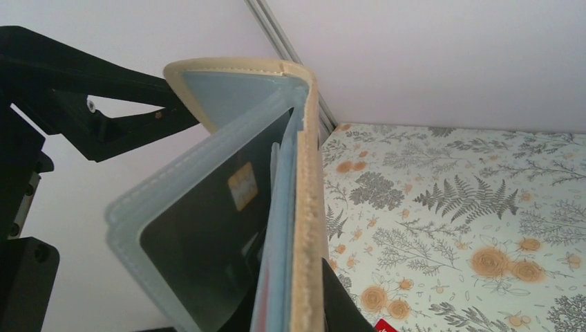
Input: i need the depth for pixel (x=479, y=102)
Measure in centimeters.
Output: 53.9
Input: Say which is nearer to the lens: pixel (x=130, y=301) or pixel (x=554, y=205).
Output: pixel (x=554, y=205)
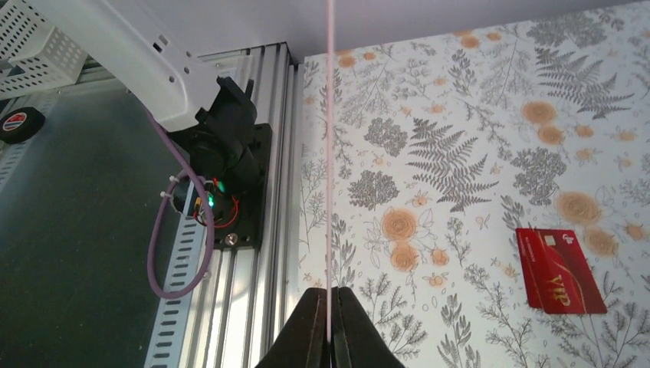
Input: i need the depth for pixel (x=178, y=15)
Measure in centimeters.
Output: 57.6
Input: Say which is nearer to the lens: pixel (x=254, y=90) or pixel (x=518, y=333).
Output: pixel (x=518, y=333)
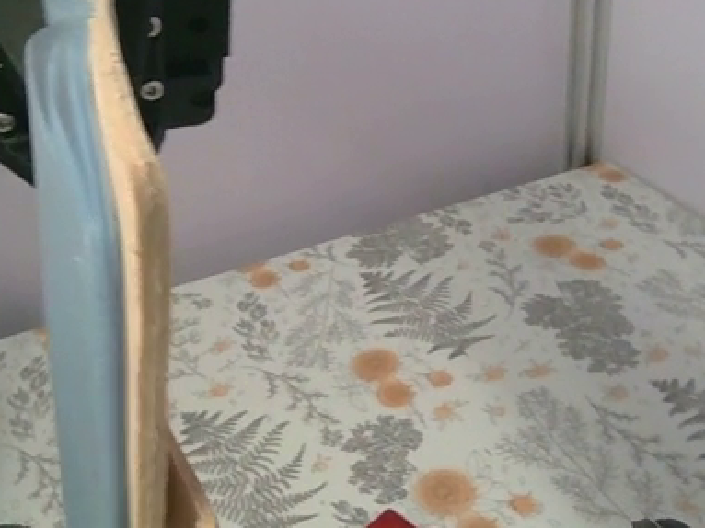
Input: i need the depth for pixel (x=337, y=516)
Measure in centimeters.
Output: 53.4
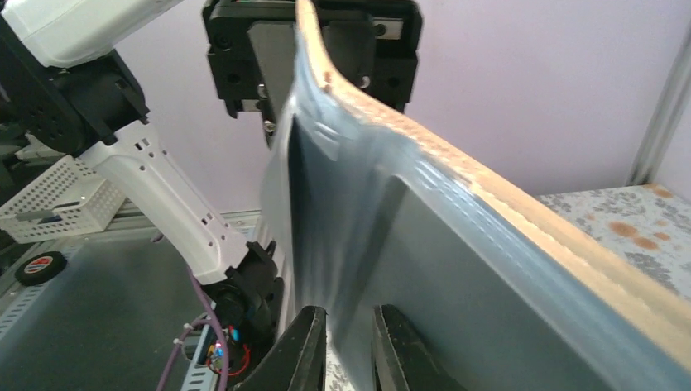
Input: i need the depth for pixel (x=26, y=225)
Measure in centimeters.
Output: 75.4
